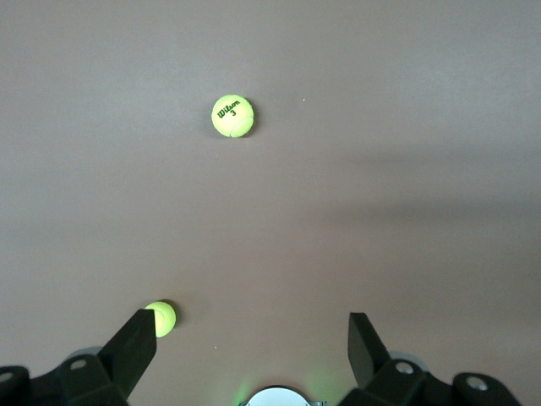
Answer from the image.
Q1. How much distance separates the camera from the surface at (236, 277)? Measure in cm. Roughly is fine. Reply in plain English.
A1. That's 65 centimeters.

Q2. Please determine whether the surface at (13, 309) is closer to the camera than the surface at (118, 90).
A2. no

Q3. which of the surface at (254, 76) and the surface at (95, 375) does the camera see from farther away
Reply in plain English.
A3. Probably the surface at (254, 76).

